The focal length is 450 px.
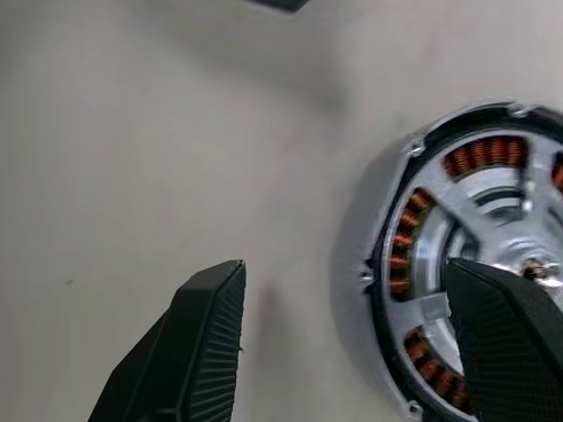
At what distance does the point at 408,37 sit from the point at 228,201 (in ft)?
0.265

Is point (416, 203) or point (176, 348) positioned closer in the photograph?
point (176, 348)

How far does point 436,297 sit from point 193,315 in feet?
0.247

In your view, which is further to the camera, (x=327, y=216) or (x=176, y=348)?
(x=327, y=216)

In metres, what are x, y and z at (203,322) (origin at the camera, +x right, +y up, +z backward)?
(-0.012, -0.017, -0.070)

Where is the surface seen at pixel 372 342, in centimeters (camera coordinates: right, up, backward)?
(2.6, -3.8, -13.0)

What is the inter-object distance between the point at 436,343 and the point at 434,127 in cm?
6.0

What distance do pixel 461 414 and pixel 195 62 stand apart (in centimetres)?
11.9

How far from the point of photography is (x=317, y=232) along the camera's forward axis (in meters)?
0.131

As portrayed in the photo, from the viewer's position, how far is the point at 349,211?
13.4cm

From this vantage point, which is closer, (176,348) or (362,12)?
(176,348)

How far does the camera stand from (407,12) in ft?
0.488

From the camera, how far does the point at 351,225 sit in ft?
0.438

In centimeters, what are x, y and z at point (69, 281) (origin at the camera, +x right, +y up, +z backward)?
(-5.4, -1.8, -11.6)

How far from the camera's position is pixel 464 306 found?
0.296 ft

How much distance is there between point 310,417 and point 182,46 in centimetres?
10.8

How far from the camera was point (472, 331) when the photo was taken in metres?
0.086

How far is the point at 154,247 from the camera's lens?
12.1 cm

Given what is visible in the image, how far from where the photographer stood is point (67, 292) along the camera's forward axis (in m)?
0.116

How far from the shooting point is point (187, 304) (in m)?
0.075

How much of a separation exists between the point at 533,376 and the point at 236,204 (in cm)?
8.4
